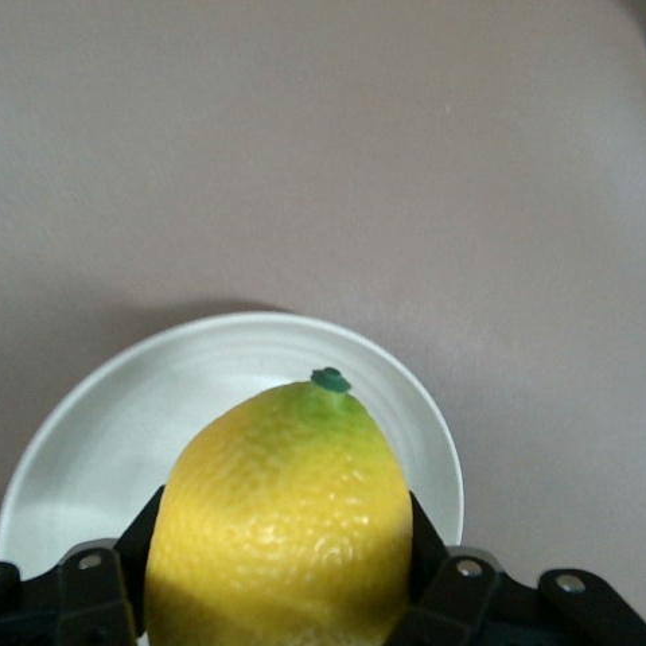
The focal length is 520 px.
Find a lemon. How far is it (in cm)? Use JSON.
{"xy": [281, 539], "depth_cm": 10.5}
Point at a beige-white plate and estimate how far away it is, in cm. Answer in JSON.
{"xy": [105, 450], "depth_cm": 21.0}
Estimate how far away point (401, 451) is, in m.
0.25
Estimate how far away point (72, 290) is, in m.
0.21
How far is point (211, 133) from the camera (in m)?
0.22
